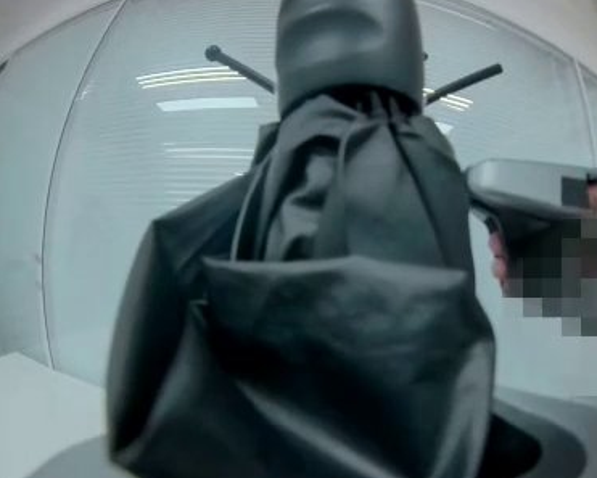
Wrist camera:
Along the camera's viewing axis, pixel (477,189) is 5.2 in out.
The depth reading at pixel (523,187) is 4.2 in.
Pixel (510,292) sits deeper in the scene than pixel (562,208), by 2.6 in.
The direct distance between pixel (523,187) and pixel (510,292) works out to 4.3 in.
